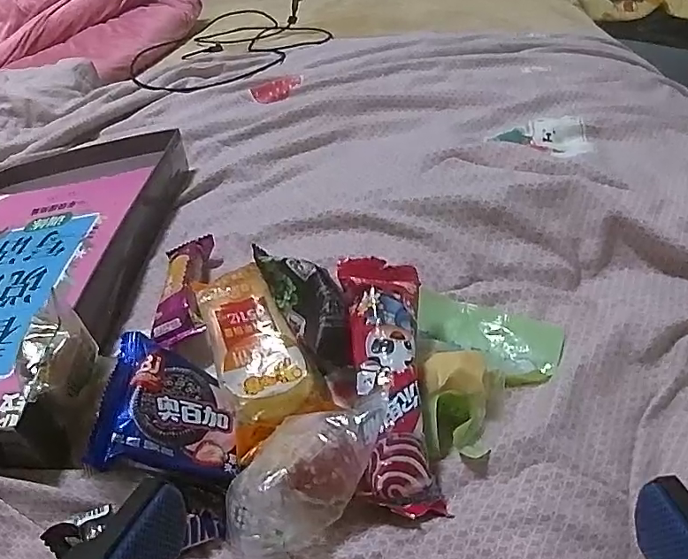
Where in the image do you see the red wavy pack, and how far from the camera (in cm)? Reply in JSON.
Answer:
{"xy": [390, 388], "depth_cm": 20.1}

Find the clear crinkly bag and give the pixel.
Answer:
(301, 486)

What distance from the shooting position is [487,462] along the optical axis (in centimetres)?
19.3

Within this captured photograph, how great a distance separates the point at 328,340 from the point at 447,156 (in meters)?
0.19

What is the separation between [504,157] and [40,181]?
0.41m

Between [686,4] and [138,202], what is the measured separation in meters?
1.63

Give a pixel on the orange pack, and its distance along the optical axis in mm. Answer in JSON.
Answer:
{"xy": [257, 357], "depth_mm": 231}

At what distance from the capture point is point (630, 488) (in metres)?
0.18

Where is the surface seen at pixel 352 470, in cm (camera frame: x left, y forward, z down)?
(-0.2, 17.6, 6.4)

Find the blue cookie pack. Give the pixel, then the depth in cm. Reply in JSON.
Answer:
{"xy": [169, 410], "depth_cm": 20.5}

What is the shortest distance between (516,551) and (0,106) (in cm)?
73.5

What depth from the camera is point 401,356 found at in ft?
0.68

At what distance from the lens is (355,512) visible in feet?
0.61

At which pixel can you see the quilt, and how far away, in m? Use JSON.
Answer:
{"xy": [598, 282], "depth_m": 0.276}

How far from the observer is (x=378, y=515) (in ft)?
0.60

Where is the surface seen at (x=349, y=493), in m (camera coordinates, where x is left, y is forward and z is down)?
(-0.001, 0.175, 0.073)

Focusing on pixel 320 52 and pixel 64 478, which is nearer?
pixel 64 478

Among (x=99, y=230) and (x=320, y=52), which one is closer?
(x=99, y=230)

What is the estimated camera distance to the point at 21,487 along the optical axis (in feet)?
0.67

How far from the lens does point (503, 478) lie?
188mm

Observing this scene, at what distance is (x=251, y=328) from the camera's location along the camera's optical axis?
0.24 metres

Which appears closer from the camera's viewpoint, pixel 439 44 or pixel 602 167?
pixel 602 167
